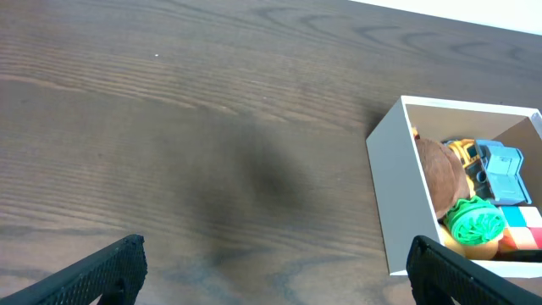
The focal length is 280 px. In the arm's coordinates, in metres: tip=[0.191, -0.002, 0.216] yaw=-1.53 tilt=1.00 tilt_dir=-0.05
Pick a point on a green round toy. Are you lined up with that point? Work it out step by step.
Green round toy: at (475, 219)
Spot straight below the gripper: (240, 292)
Error right in the image ≈ 0.231 m
Error up in the image ≈ 0.067 m
Image right, in the arm's axes = (cos(yaw), sin(yaw)) = (cos(-1.53), sin(-1.53)) = (0.041, -0.999)
Image up, in the arm's axes = (-sin(yaw), cos(yaw)) = (0.999, 0.041)
Move = error right × image right + error up × image up = 0.231 × (0.041, -0.999) + 0.067 × (0.999, 0.041) = (0.076, -0.228) m
Goal = tip + move = (0.191, -0.002) + (0.076, -0.228) = (0.267, -0.230) m
Length of the move = √(0.076² + (-0.228)²) = 0.240 m
Lined up (within 0.02 m)? 0.240 ≥ 0.02, so no
